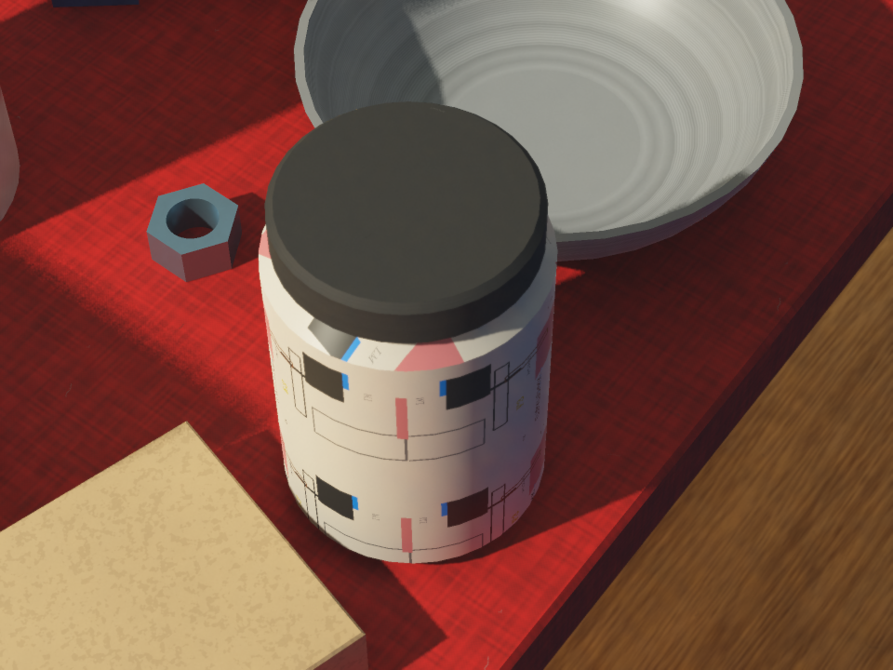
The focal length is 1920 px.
The real-world width of the nut is close to 29 mm.
From the lens, the nut is about 607 mm away.
The real-world length of the jar comes to approximately 128 mm.
